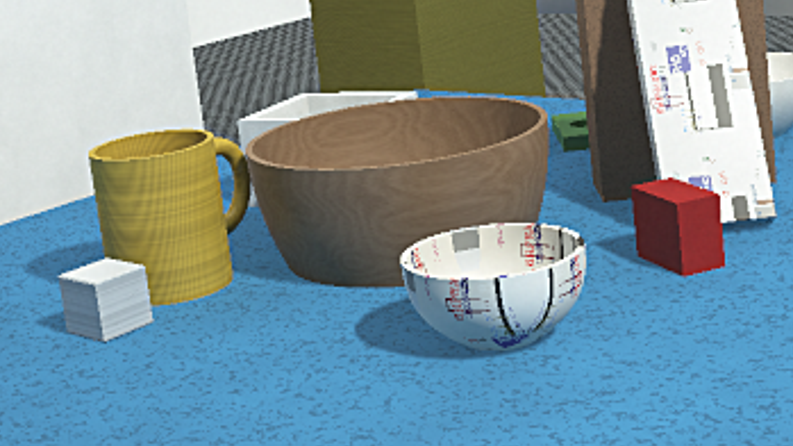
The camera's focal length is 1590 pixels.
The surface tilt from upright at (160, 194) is 0°.
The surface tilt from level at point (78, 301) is 90°.
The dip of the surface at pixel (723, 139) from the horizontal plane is 60°.
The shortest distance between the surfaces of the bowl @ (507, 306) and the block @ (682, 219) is 0.067 m.
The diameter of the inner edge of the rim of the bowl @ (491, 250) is 0.076 m.
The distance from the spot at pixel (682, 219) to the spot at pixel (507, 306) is 0.133 m.
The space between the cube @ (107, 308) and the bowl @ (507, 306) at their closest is 0.144 m.
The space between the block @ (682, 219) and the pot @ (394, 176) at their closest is 0.050 m.
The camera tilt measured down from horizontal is 16°.
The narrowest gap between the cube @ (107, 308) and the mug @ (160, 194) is 0.014 m.
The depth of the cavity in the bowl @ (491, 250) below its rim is 0.036 m.
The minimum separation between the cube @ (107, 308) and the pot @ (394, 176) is 0.076 m.
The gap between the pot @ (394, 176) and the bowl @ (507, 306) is 0.040 m.
